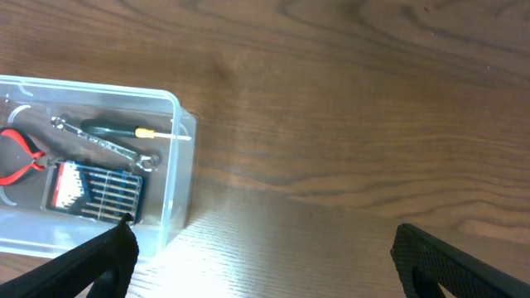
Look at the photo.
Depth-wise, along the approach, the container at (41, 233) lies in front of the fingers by 0.206 meters.
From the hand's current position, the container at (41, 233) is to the left.
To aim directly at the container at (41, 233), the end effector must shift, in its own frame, down.
